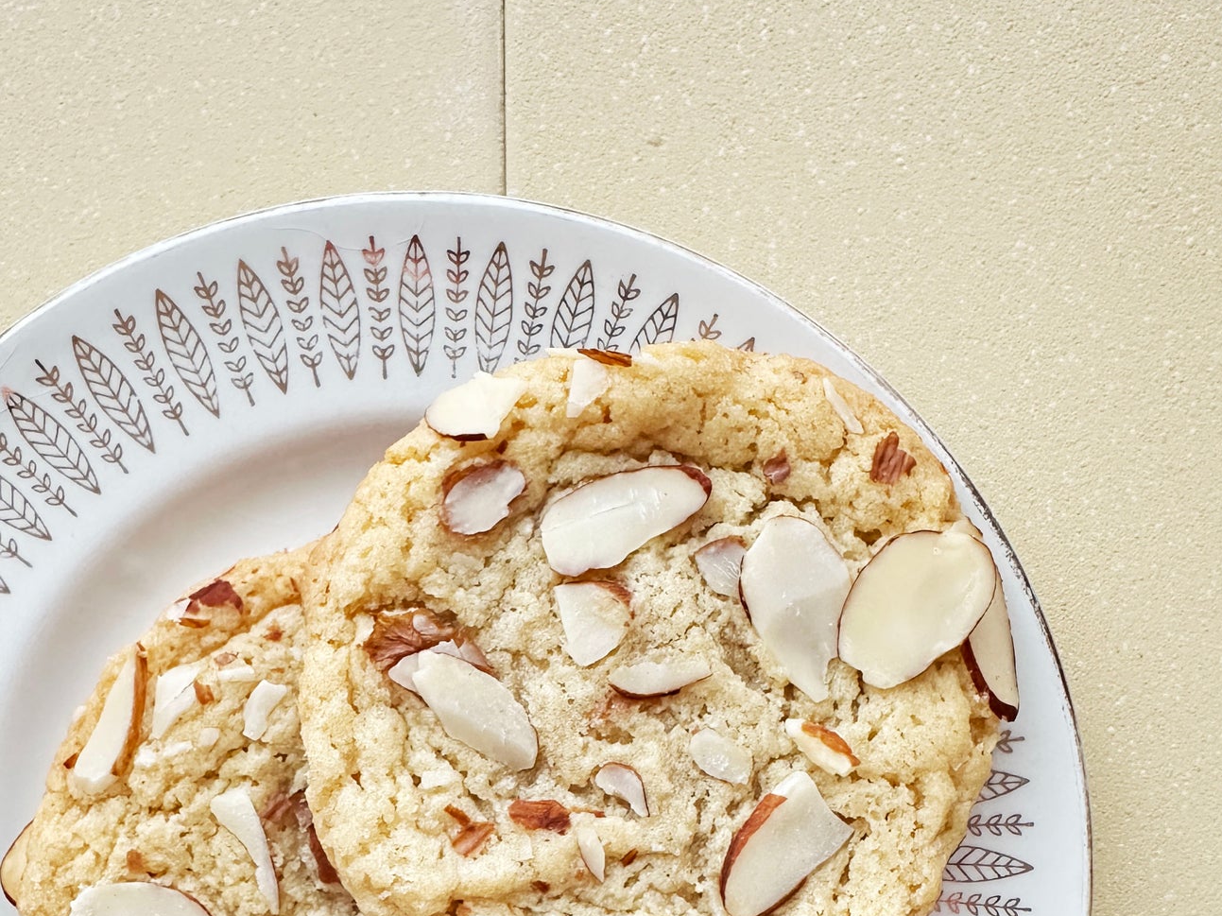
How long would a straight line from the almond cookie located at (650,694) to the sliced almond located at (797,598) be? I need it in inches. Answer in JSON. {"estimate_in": 0.8}
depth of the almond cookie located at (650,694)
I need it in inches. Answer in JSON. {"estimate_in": 8.7}
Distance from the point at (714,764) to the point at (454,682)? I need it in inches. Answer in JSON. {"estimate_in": 1.2}
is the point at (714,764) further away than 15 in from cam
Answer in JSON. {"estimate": false}
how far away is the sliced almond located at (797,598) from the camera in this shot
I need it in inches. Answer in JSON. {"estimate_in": 8.9}
